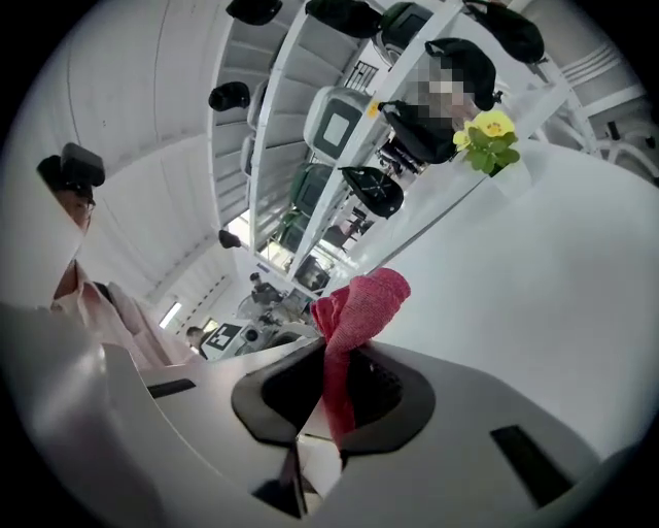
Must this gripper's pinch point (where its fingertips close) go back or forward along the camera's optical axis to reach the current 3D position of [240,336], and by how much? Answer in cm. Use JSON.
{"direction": "forward", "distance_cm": 9.4}

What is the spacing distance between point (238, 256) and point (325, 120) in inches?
167.53

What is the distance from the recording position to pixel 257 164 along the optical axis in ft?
2.259

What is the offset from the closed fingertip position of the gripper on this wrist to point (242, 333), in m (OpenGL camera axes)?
(-0.135, -0.055, -0.096)

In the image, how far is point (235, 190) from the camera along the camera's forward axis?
4.020 feet

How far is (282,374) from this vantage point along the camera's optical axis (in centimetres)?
6.2

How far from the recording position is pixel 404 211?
0.817m

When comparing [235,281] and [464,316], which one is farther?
[235,281]

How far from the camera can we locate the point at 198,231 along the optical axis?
2.247 meters

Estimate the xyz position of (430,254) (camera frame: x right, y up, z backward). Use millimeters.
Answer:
(242, 21, -364)

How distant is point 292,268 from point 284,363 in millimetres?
1208

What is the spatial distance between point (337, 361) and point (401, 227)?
75.0 cm

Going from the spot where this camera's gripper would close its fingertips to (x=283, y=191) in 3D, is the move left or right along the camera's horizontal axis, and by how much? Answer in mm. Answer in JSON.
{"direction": "left", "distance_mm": 456}

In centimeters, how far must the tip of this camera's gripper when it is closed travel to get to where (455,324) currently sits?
21.6

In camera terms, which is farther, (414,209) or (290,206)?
(290,206)

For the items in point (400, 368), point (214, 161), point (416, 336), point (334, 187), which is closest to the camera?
point (400, 368)

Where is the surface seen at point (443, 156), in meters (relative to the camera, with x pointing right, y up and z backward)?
(0.320, 0.318, -0.360)

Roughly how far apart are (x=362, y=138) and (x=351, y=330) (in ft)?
1.999

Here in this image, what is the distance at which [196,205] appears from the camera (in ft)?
6.206

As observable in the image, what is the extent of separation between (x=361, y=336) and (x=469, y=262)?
0.910 feet

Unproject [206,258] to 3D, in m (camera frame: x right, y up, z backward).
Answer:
(-2.808, 0.085, -2.806)

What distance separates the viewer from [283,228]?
1102mm

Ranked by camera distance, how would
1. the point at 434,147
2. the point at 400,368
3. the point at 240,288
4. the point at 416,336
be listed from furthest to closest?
the point at 240,288
the point at 434,147
the point at 416,336
the point at 400,368

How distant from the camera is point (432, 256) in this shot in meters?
0.351

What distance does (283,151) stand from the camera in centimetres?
83.3

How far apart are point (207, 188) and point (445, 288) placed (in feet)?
9.461

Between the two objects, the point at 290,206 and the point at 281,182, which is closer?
the point at 281,182
